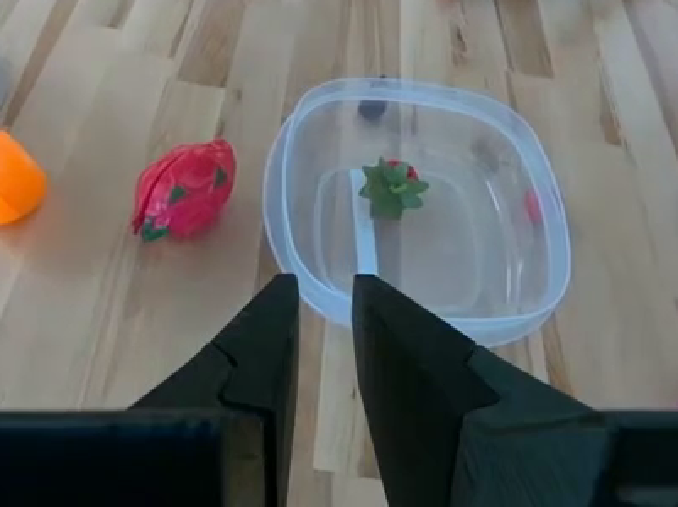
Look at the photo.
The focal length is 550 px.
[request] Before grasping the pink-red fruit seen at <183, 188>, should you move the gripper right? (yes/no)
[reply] no
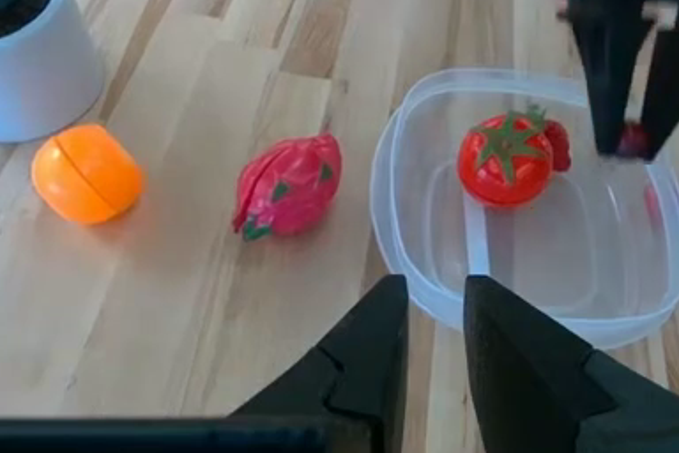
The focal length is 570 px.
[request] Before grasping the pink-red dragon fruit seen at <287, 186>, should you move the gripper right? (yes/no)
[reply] no
